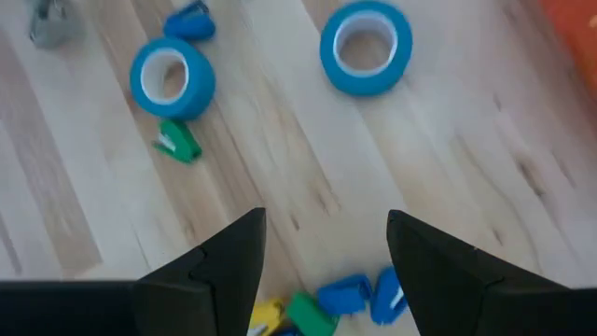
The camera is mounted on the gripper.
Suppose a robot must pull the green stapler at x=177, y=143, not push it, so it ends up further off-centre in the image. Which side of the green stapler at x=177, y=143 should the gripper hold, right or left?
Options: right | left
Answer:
left
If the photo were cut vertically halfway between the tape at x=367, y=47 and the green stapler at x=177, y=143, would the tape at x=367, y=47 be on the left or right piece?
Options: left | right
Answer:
right
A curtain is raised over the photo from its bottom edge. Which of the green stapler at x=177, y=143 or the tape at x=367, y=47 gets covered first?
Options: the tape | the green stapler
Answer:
the green stapler
